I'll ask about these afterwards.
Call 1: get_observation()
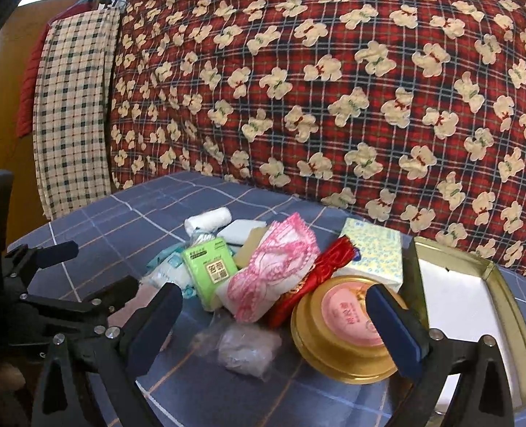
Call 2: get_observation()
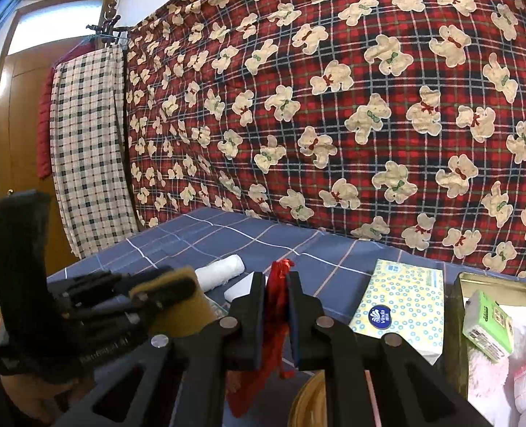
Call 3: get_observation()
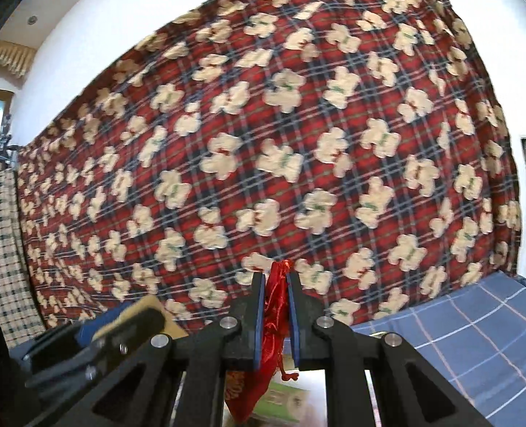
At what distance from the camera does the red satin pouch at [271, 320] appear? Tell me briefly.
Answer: It's about 10.5cm away.
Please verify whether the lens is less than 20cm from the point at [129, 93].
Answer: Nope
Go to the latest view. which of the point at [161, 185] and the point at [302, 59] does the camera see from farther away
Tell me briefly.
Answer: The point at [161, 185], by depth.
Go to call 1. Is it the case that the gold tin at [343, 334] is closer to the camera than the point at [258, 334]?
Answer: Yep
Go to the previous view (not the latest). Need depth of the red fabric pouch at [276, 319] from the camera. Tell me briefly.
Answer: Looks like 10.5cm.
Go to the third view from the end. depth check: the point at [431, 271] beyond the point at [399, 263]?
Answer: Yep
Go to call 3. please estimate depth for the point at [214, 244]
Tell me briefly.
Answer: About 38.4cm from the camera.
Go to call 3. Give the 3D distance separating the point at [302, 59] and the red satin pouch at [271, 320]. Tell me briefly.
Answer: Roughly 38.7cm.
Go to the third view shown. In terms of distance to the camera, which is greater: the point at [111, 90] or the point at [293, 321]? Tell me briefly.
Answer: The point at [111, 90] is deeper.
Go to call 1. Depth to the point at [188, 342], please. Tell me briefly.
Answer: I'd estimate 18.0cm.
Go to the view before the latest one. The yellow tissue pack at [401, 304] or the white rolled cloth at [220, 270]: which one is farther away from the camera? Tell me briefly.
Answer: That's the white rolled cloth.
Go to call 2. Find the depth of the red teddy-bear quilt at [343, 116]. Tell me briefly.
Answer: Maybe 31.5cm.
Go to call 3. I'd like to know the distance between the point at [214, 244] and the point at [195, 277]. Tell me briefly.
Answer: About 8.0cm apart.
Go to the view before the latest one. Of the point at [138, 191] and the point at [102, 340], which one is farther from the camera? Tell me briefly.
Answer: The point at [138, 191] is the more distant one.
